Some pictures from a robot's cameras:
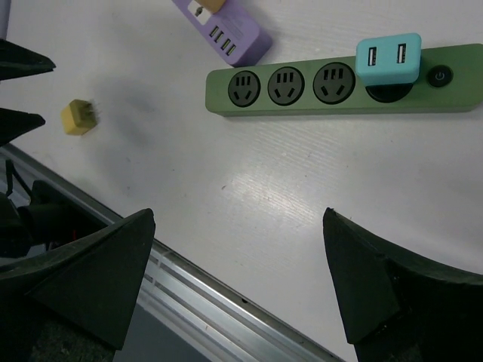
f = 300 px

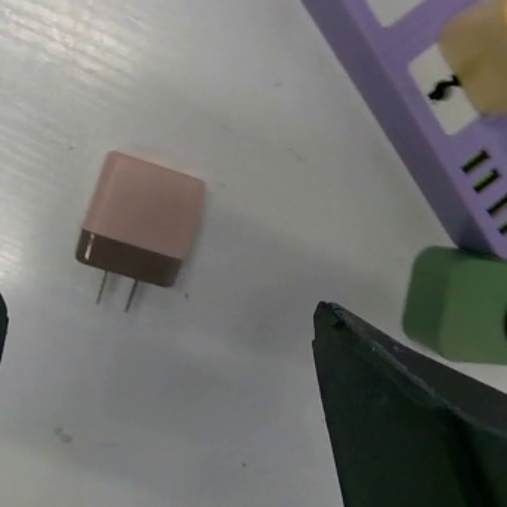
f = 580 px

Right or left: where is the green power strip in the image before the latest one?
right
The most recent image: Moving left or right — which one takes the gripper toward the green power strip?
right
